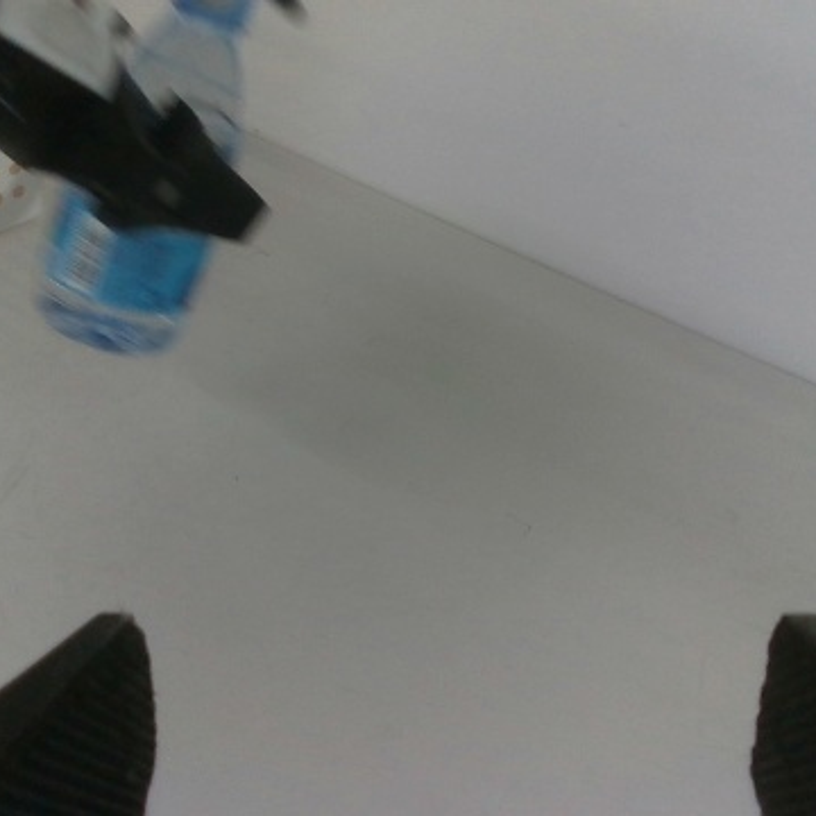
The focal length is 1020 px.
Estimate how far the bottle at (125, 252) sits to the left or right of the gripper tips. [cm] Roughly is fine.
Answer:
left 12 centimetres
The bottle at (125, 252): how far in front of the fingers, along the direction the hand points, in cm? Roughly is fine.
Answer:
28 centimetres
